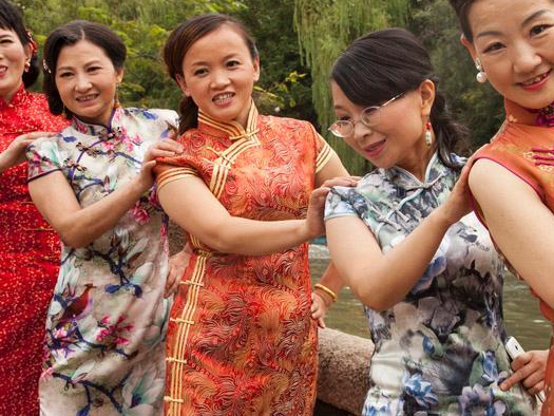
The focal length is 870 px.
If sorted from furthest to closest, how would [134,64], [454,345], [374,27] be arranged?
[374,27] > [134,64] > [454,345]

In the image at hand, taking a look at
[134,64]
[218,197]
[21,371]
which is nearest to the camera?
[218,197]

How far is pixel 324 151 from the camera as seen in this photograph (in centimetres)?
253

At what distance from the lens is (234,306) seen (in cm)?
227

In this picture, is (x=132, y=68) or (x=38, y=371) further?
(x=132, y=68)

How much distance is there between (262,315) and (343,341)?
52 cm

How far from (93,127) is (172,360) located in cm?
81

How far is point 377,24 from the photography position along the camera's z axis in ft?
69.9

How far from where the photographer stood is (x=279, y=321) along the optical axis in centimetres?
231

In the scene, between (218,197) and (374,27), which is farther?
(374,27)

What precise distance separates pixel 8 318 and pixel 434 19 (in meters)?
20.0

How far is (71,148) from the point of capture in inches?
104

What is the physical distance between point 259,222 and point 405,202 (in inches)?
17.9

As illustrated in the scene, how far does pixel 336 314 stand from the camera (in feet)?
38.6

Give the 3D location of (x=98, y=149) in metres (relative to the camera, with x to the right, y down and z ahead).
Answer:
(-0.53, -0.18, 2.67)

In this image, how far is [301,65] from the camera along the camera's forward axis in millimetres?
28680

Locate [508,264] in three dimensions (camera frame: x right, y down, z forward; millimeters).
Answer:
(418, 102, 1559)

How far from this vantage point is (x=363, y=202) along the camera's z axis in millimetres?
1850

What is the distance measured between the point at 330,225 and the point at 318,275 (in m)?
14.2

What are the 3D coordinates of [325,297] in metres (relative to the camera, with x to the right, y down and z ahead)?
(0.14, 0.25, 2.44)

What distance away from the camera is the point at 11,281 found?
298cm

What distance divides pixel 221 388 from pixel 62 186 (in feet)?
2.57
